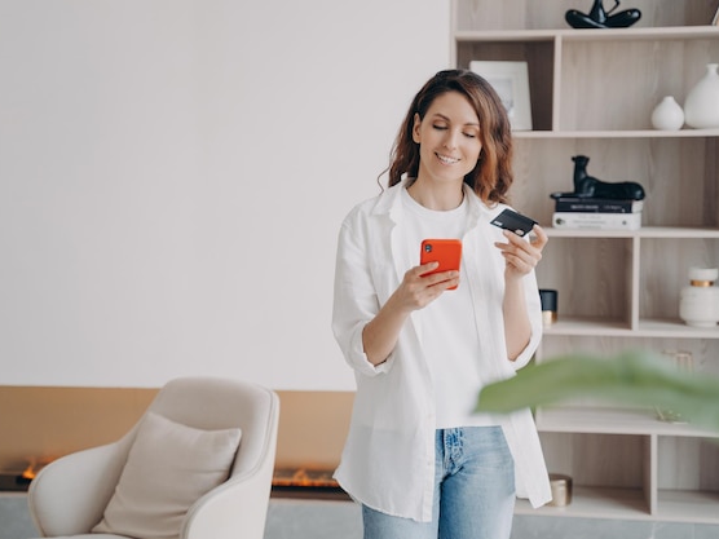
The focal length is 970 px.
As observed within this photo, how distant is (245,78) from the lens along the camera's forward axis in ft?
11.0

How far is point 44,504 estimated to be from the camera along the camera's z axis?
2.58 meters

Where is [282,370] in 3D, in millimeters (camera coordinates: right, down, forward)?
(-271, 355, 3418)

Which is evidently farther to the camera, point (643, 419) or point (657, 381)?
point (643, 419)

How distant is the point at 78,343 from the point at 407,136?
74.2 inches

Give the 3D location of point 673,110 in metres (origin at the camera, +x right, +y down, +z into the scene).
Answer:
(1.05, -0.53, 3.27)

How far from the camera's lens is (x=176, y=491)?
2549 mm

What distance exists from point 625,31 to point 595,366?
3.22 meters

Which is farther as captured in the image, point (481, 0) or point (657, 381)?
point (481, 0)

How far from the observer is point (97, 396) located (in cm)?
366

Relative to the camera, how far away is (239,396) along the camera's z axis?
269 centimetres

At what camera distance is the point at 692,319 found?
3.29 meters

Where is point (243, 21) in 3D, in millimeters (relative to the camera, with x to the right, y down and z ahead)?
(-397, -852, 3332)

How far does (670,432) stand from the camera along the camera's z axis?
10.6ft

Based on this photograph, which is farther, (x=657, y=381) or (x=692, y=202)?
(x=692, y=202)

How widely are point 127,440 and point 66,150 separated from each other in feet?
3.84

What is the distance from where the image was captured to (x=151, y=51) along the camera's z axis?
133 inches

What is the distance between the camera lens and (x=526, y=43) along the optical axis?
11.5 ft

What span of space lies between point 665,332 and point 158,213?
1.78 metres

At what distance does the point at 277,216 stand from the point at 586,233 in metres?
1.05

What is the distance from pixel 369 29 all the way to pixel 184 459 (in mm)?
1575
